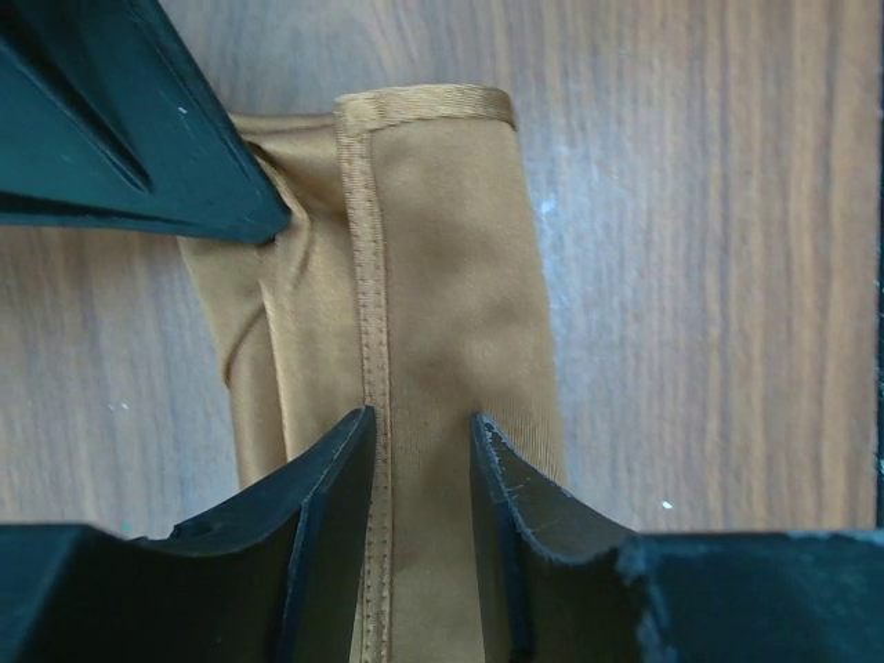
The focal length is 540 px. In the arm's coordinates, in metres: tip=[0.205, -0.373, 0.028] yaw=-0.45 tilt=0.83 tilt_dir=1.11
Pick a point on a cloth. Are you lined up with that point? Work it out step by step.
Cloth: pixel (397, 300)
Going straight down, the gripper lands at: (421, 423)
Offset right in the image ≈ -0.007 m
Offset up in the image ≈ 0.035 m
Image right, in the arm's axes = (cos(yaw), sin(yaw)) = (cos(-0.45), sin(-0.45)) = (0.900, -0.435)
Image up, in the arm's axes = (-sin(yaw), cos(yaw)) = (0.435, 0.900)
Move = offset right × image right + offset up × image up = -0.007 × (0.900, -0.435) + 0.035 × (0.435, 0.900) = (0.009, 0.035) m
Goal = tip + move = (0.205, -0.373) + (0.009, 0.035) = (0.214, -0.338) m
Length of the move = √(0.009² + 0.035²) = 0.036 m
Lined up (within 0.02 m)? 0.036 ≥ 0.02, so no
